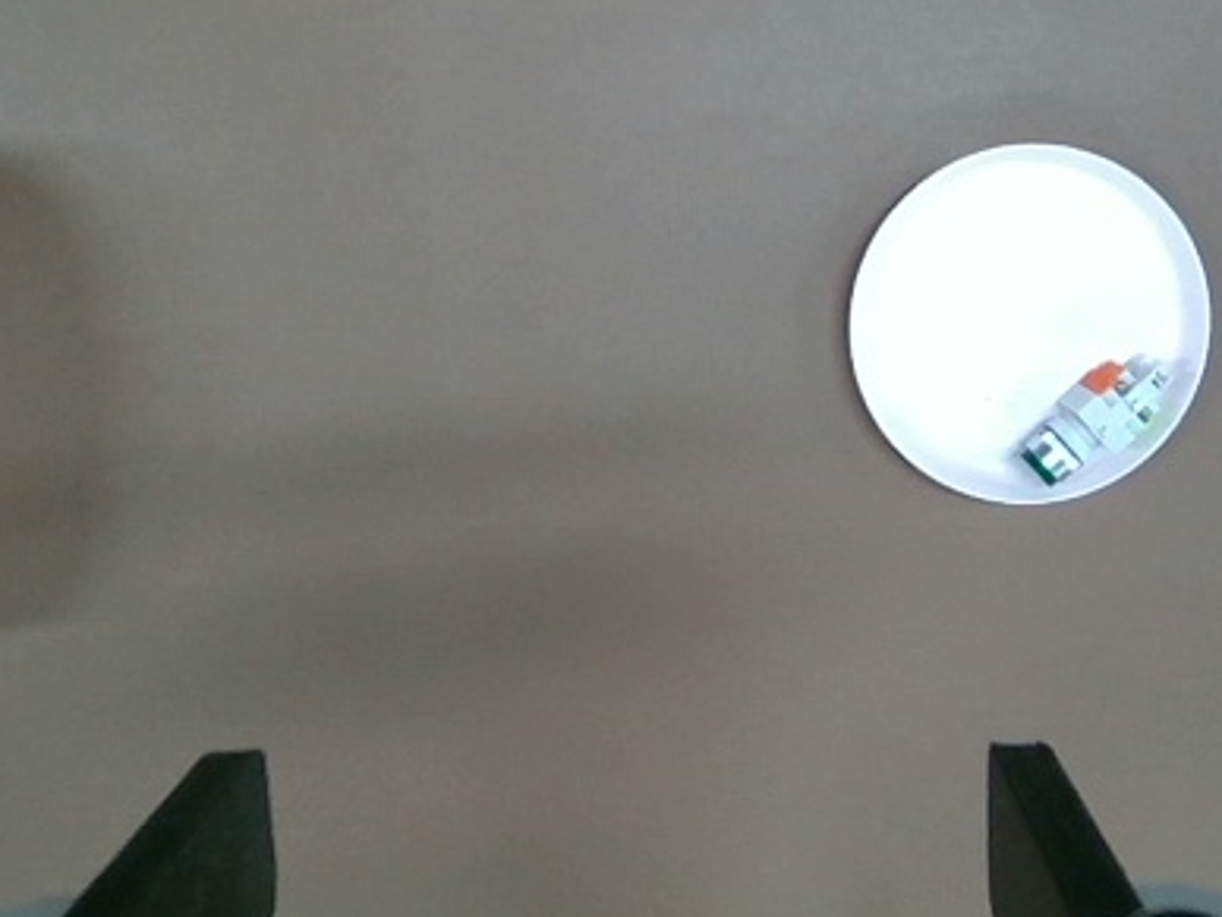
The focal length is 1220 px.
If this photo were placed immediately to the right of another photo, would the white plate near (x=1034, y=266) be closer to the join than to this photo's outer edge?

No.

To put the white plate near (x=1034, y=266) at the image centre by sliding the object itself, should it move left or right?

Left.

